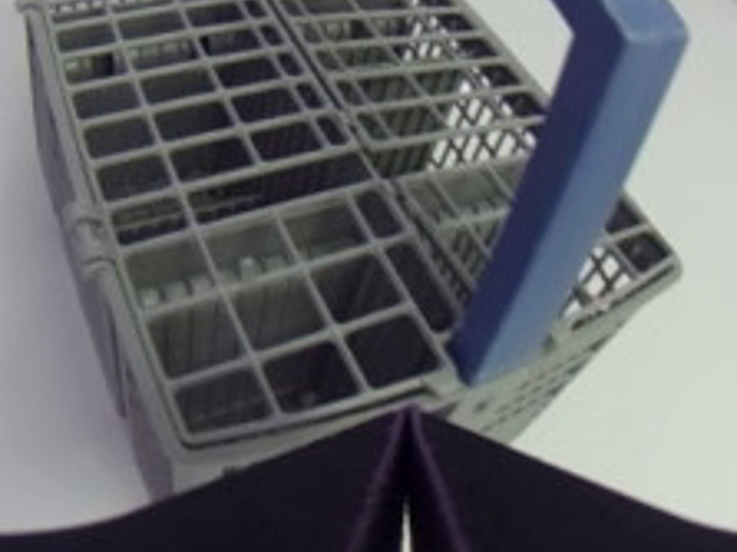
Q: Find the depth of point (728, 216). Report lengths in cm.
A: 41.5 cm
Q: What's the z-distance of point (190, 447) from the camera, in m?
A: 0.127 m
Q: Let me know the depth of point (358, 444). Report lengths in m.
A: 0.083 m
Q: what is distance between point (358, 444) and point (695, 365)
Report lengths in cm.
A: 30.3 cm
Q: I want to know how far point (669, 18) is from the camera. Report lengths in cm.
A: 10.5 cm
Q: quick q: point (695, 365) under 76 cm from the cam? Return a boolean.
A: true
